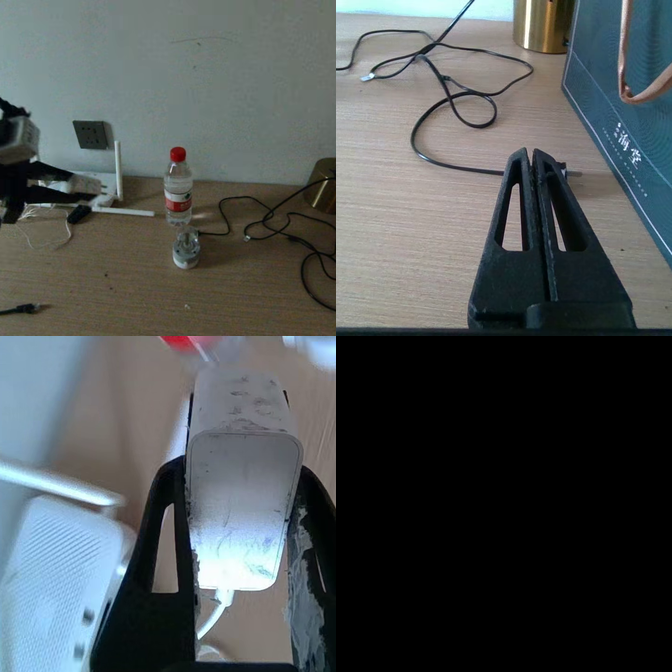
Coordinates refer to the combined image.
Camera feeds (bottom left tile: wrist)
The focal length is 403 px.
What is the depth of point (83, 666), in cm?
35.1
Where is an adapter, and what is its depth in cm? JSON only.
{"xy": [241, 509], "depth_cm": 11.5}
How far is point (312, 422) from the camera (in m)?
0.34
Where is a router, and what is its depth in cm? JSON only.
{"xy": [51, 595], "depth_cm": 37.5}
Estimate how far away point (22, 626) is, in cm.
38.1
